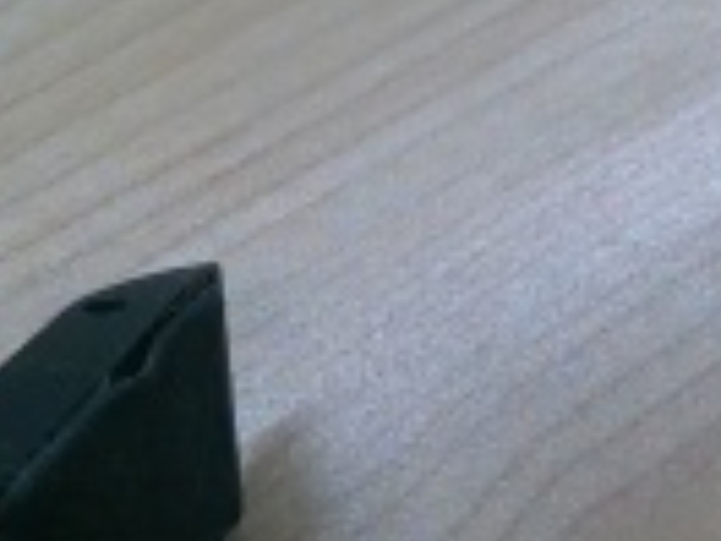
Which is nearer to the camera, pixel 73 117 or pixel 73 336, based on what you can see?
pixel 73 336

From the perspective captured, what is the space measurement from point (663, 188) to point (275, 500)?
47mm

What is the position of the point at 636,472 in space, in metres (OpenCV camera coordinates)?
(0.024, 0.018, 0.102)

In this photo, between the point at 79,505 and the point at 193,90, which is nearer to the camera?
the point at 79,505

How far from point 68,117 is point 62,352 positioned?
5.4cm

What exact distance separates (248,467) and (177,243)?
25mm

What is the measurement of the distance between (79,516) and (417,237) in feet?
0.173

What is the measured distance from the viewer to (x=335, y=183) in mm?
120

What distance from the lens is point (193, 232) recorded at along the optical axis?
120 mm

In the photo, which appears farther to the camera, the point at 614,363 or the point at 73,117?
the point at 73,117

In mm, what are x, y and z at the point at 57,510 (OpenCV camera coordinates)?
(-16, 13, 69)

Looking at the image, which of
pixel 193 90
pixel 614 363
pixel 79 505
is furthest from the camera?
pixel 193 90

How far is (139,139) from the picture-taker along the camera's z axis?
4.97 inches

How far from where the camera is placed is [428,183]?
0.390ft

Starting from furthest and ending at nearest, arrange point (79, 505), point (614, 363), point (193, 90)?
point (193, 90)
point (614, 363)
point (79, 505)

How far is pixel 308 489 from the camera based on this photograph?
0.347 ft

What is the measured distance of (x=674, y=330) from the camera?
0.353ft

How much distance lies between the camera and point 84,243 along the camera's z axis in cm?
12.1

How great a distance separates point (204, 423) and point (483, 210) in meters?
0.041

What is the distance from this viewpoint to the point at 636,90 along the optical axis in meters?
0.121

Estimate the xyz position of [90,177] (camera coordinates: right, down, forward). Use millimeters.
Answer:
(-26, -9, 125)

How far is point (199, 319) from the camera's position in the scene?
87 millimetres
